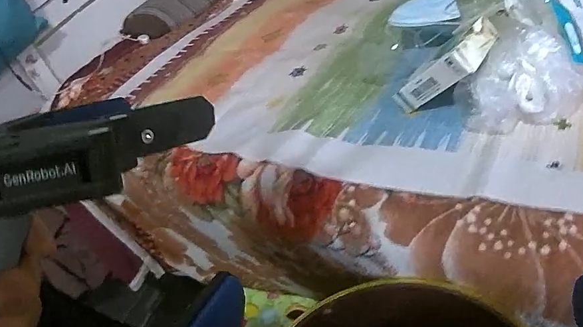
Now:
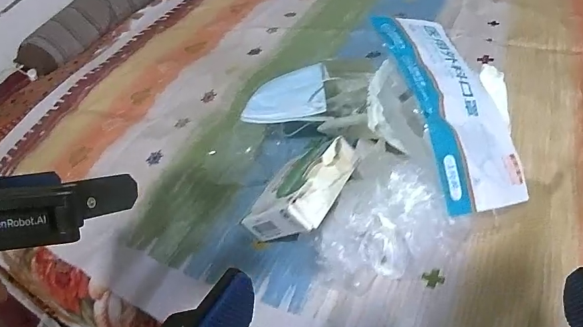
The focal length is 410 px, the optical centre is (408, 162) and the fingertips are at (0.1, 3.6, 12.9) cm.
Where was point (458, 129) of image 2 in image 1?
[571, 11]
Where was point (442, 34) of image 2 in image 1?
out of view
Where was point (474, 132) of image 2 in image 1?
[582, 17]
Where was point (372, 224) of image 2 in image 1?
[517, 68]
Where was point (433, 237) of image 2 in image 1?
[562, 82]
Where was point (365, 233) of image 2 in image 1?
[512, 75]
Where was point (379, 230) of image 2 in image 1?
[523, 72]
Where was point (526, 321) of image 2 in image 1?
out of view
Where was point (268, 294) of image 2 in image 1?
[426, 141]
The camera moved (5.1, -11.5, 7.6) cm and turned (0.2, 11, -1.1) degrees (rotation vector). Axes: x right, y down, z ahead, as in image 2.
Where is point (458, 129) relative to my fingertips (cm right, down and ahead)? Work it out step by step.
Same point in image 1: (571, 11)
Lens distortion: too large to triangulate
Estimated depth ≈ 29.1 cm
Right of the camera = (x − centre x) × depth / focal length = (458 − 408) × 29.1 / 410 = 3.5 cm
Down from the camera = (y − centre y) × depth / focal length = (129 − 162) × 29.1 / 410 = -2.3 cm
From the fingertips = (right, down, depth) − fingertips = (3.5, -2.3, 29.1) − (0.1, 3.6, 12.9) = (3.4, -5.9, 16.2) cm
Is that point where the fingertips would close? no
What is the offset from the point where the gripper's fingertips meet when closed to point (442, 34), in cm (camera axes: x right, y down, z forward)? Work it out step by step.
Same point in image 1: out of view, so can't triangulate
Estimated depth ≈ 34.9 cm
Right of the camera ≈ 3.0 cm
Down from the camera ≈ -11.4 cm
From the fingertips = (right, down, depth) − fingertips = (3.0, -11.4, 34.9) − (0.1, 3.6, 12.9) = (2.9, -15.0, 22.0) cm
Is that point where the fingertips would close? no
